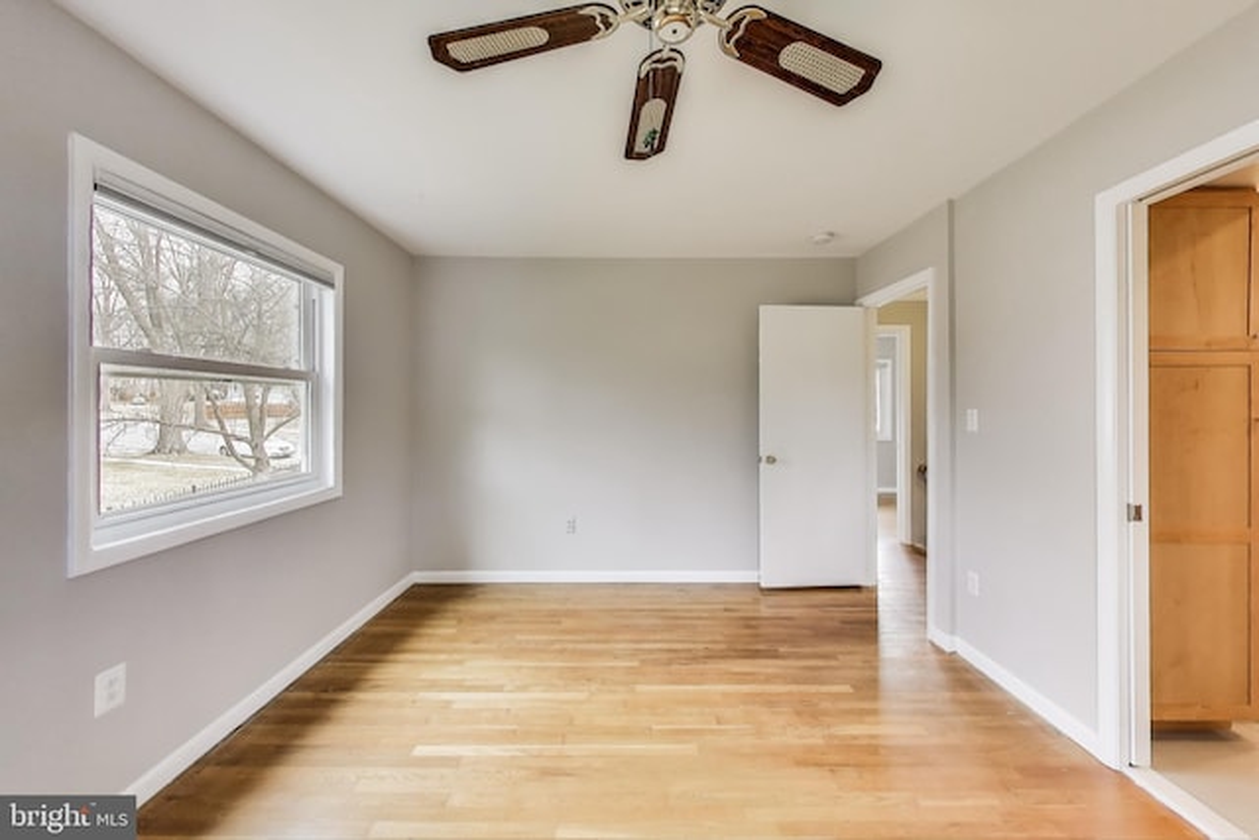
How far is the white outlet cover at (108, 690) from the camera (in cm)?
148.3
